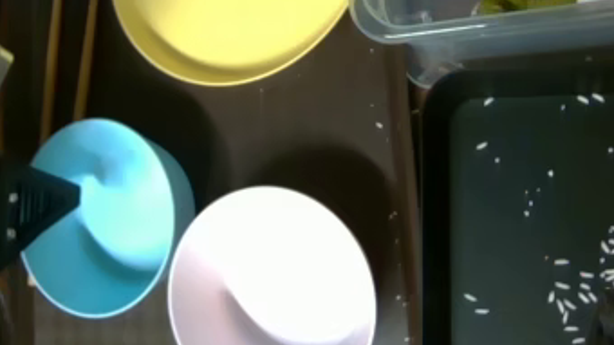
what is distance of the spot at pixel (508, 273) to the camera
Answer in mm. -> Approx. 319 mm
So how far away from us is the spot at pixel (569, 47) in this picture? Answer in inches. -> Approx. 11.8 in
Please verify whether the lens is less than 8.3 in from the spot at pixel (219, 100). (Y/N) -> N
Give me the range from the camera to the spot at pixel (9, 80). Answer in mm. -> Approx. 442 mm
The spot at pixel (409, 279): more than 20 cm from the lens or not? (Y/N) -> Y
